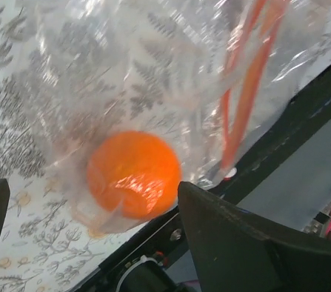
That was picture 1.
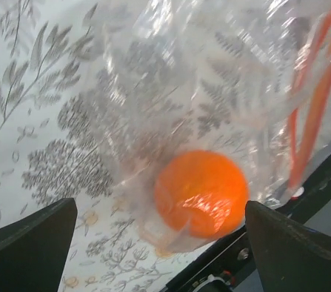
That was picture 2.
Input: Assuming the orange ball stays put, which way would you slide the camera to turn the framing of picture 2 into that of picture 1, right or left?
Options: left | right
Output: right
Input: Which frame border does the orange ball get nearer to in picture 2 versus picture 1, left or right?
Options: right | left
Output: right
